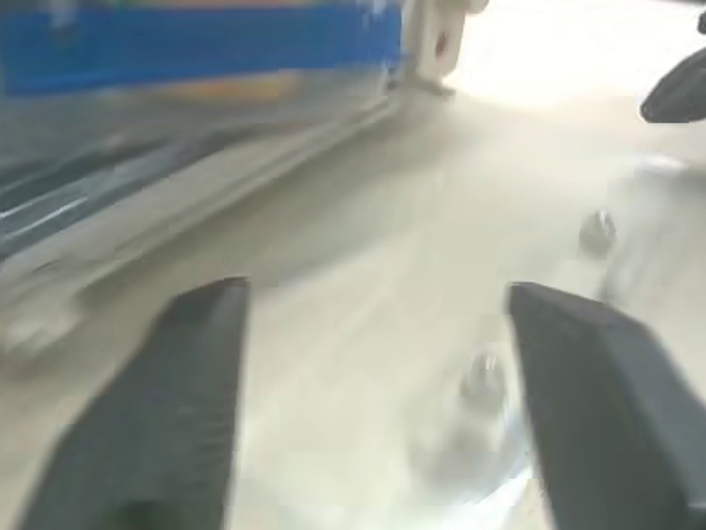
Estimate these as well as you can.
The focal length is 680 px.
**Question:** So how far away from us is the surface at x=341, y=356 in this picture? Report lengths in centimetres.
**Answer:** 22.7 cm

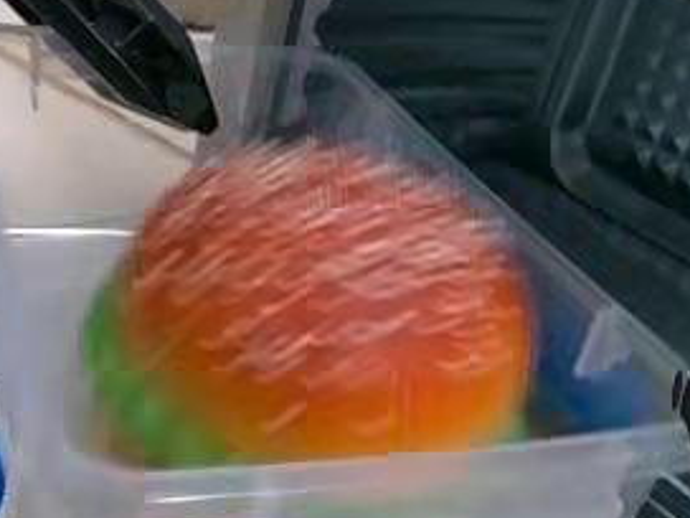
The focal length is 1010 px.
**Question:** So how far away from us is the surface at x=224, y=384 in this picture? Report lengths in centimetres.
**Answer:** 18.8 cm

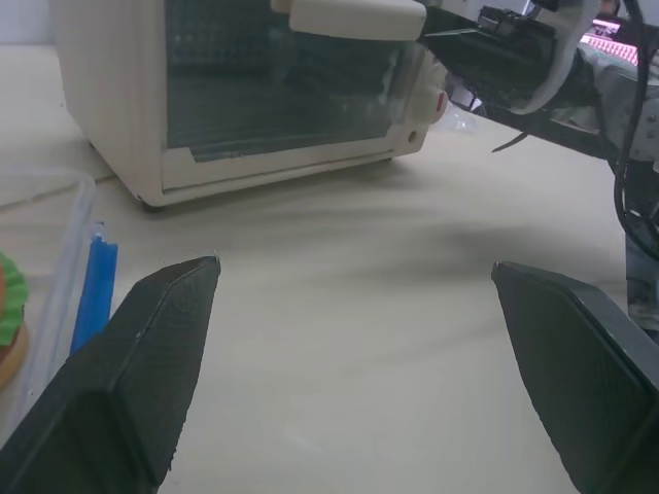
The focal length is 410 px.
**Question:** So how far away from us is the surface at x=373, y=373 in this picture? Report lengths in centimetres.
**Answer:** 22.1 cm

